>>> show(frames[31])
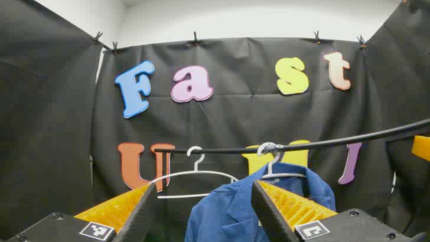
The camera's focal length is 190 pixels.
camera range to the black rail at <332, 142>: 35 centimetres.
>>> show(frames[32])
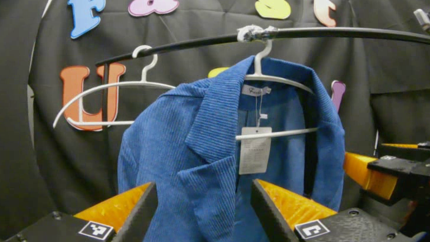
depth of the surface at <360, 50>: 65 centimetres.
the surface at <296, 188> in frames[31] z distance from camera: 42 centimetres.
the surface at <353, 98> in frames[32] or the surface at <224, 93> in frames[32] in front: The surface at <224, 93> in frames[32].
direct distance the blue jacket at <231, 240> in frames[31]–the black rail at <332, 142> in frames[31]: 34 centimetres.
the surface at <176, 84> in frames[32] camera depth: 67 centimetres.
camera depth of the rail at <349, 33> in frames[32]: 19 centimetres.
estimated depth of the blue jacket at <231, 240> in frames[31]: 36 centimetres.
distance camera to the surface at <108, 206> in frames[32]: 10 centimetres.
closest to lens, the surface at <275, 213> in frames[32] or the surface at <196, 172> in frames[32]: The surface at <275, 213> in frames[32].
